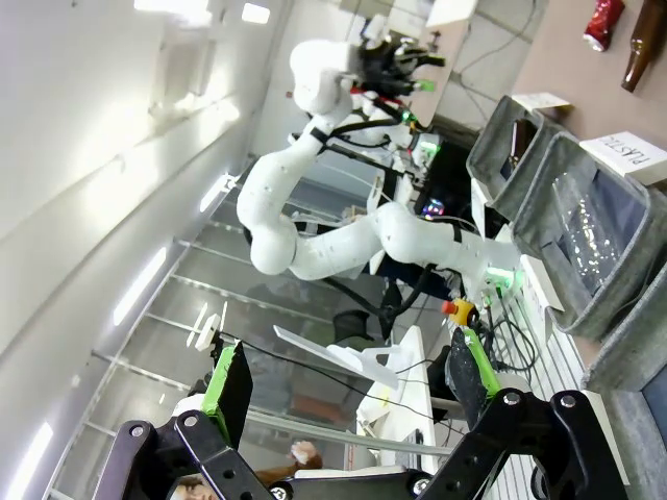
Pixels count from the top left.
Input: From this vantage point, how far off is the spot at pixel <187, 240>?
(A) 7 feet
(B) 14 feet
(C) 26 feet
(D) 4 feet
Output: (B) 14 feet
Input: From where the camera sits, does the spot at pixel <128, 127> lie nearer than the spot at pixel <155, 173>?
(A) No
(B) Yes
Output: (B) Yes
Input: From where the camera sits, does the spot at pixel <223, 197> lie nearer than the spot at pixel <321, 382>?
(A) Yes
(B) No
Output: (B) No
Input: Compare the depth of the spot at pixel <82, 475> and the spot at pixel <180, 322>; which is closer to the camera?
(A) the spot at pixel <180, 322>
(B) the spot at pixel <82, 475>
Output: (B) the spot at pixel <82, 475>
